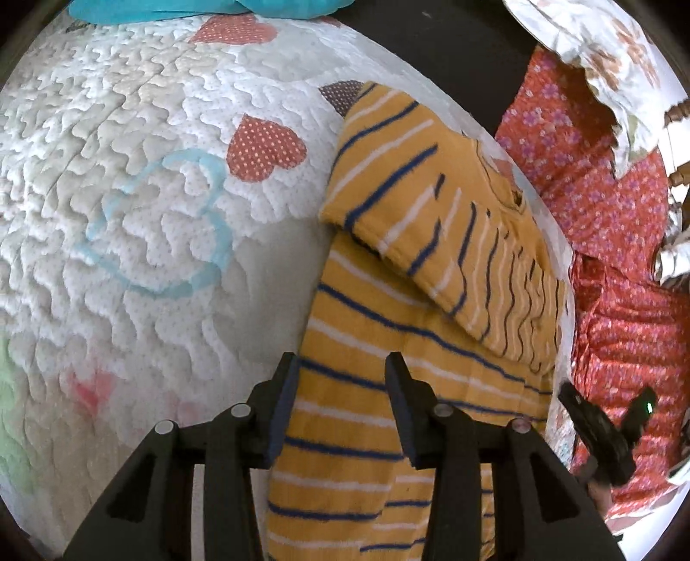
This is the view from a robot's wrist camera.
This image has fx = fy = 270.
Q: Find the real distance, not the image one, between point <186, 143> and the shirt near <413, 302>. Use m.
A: It comes to 0.184 meters.
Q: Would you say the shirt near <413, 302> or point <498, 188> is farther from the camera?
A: Point <498, 188> is further away.
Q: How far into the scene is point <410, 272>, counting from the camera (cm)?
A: Point <410, 272> sits about 15.2 centimeters away.
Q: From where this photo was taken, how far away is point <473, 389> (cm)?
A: It's 18.2 centimeters away.
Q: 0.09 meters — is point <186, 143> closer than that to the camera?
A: No
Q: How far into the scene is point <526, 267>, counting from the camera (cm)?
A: Roughly 26.4 centimeters.
